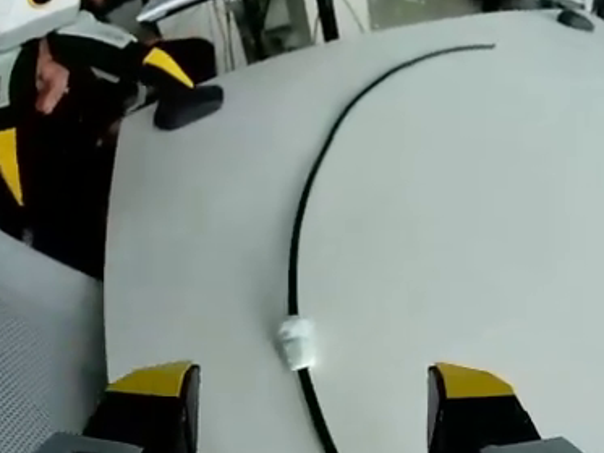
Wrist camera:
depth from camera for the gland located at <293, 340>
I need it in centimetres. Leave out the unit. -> 19.5
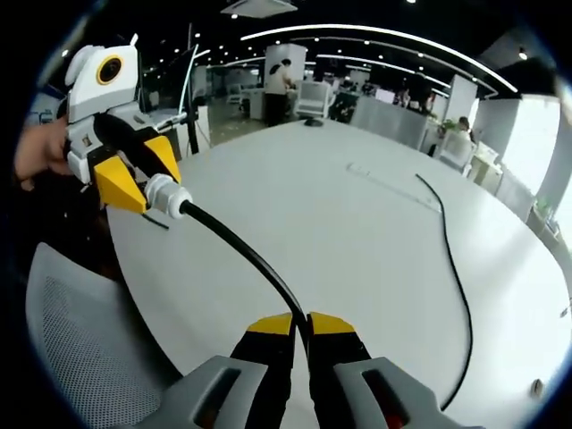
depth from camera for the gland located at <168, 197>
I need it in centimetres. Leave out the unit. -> 8.8
